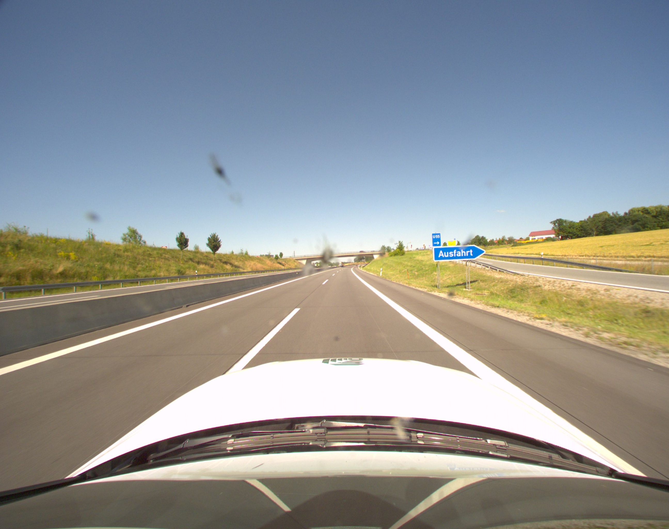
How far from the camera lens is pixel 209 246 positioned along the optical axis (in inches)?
2121

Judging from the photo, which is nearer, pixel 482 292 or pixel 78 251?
pixel 482 292

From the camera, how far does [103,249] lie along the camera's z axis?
3159 cm

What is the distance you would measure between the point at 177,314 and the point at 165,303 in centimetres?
137

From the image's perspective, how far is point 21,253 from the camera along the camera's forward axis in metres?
22.4

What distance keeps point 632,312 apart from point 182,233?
52076 mm

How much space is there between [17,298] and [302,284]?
58.8ft

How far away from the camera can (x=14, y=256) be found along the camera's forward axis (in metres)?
21.5

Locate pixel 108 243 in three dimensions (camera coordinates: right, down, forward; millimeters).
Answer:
(-30991, -2505, 33552)

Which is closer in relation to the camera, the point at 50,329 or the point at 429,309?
the point at 50,329

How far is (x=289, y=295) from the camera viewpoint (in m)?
12.9

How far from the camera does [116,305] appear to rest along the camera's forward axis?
23.2 ft

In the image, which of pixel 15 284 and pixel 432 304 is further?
pixel 15 284

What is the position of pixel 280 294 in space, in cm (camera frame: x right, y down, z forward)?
(-319, 166, 1356)

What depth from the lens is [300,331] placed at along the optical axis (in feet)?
19.0

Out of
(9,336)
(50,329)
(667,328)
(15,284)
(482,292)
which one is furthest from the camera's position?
(15,284)

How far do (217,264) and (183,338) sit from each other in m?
53.7

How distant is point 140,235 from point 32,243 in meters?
24.0

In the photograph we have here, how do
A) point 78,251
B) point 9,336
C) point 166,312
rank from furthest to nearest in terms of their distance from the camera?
point 78,251
point 166,312
point 9,336

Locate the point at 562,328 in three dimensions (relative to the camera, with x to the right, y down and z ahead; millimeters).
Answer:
(5169, 1490, 5796)

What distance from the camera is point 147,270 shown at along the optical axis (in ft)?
108

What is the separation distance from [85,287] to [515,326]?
1283 inches

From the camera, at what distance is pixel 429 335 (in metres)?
5.27
